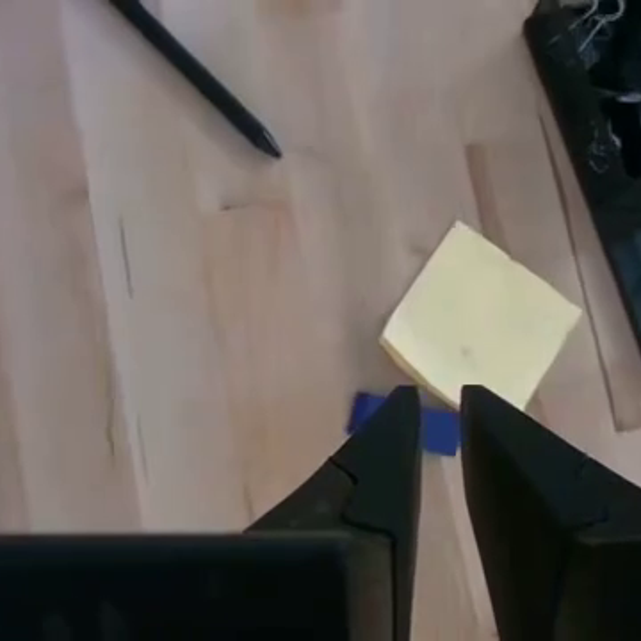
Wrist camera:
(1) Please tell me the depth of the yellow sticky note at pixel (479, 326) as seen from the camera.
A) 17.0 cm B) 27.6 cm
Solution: B
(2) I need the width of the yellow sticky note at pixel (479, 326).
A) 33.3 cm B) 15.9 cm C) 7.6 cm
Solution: C
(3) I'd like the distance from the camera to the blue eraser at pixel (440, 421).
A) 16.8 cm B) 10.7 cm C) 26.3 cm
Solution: C
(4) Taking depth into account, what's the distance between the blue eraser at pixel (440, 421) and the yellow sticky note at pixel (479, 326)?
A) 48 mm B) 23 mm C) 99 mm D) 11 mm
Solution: A
